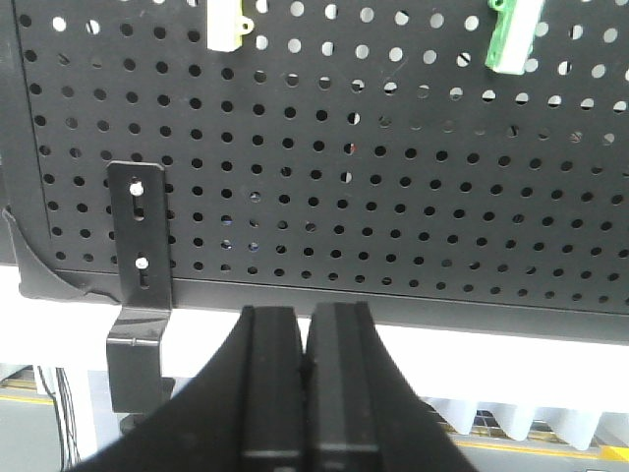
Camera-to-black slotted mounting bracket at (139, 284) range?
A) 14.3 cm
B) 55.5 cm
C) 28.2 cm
C) 28.2 cm
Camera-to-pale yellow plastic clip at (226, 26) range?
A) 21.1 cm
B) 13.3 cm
A) 21.1 cm
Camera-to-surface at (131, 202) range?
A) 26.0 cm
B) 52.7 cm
A) 26.0 cm
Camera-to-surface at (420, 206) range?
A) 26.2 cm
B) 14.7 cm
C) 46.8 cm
A) 26.2 cm
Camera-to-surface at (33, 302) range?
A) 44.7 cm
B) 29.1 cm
B) 29.1 cm
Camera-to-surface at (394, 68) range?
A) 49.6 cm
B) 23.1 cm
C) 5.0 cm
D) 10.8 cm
B) 23.1 cm
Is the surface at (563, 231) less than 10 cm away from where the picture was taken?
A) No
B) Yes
A) No
